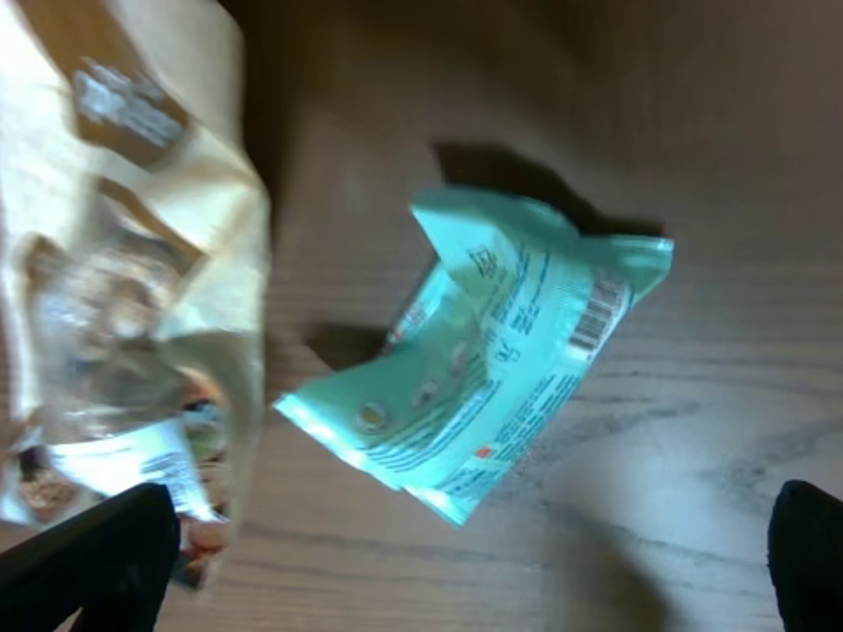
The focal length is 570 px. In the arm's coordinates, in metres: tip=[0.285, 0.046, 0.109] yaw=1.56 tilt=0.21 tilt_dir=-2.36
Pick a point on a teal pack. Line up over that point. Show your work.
Teal pack: at (431, 415)
Going straight down, the gripper lands at: (479, 356)
Gap right in the picture ≈ -0.015 m
Gap up in the picture ≈ -0.022 m
Picture right, in the arm's axes = (cos(yaw), sin(yaw)) = (cos(1.56), sin(1.56)) = (0.011, 1.000)
Picture up, in the arm's axes = (-sin(yaw), cos(yaw)) = (-1.000, 0.011)
Move = gap right × picture right + gap up × picture up = -0.015 × (0.011, 1.000) + (-0.022) × (-1.000, 0.011) = (0.022, -0.015) m
Goal = tip + move = (0.285, 0.046) + (0.022, -0.015) = (0.307, 0.031) m
Distance to move = √(0.022² + (-0.015)²) = 0.027 m
Lined up before moving (within 0.02 m)? 0.027 ≥ 0.02, so no
